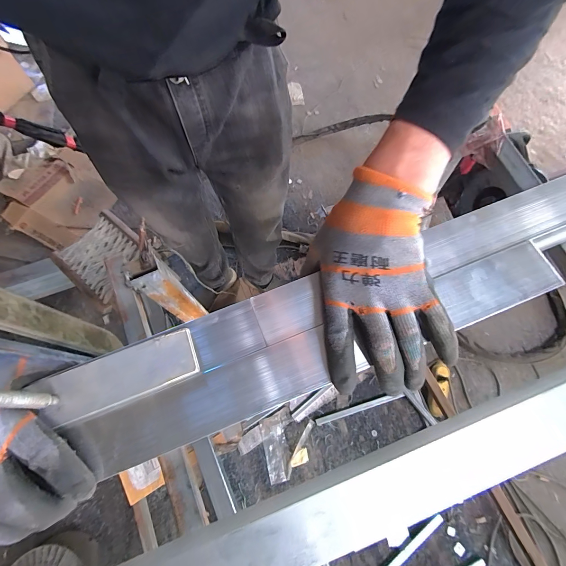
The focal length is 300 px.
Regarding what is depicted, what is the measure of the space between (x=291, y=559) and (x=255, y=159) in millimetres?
594

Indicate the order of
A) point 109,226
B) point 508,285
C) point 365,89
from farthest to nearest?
point 365,89
point 109,226
point 508,285

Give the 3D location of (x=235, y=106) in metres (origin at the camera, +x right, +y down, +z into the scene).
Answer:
(-0.079, -0.293, 0.500)

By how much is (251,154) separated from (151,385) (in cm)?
47.0

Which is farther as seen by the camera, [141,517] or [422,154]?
[141,517]

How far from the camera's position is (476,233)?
1.015 feet

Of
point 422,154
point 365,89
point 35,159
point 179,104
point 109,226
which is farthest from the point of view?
point 365,89

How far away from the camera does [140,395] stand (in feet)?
0.867

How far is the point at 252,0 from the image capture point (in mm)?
337

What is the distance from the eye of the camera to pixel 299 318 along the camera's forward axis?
29.3 centimetres

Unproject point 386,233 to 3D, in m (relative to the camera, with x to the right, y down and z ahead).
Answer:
(0.086, -0.041, 0.250)

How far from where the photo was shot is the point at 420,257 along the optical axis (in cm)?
25.6

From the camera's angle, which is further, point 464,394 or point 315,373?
point 464,394

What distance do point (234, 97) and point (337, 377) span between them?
0.453 metres

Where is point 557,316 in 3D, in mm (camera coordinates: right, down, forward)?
(1109, 135, 1215)

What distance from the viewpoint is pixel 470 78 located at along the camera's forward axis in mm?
233

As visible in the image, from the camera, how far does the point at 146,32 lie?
8.55 inches

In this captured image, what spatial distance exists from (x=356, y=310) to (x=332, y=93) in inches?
69.34

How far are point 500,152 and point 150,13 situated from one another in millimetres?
499

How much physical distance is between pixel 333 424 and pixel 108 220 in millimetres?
1084

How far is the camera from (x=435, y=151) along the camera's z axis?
0.246 meters

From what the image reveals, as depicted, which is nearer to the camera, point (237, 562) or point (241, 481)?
point (237, 562)

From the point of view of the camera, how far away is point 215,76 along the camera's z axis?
44.5cm
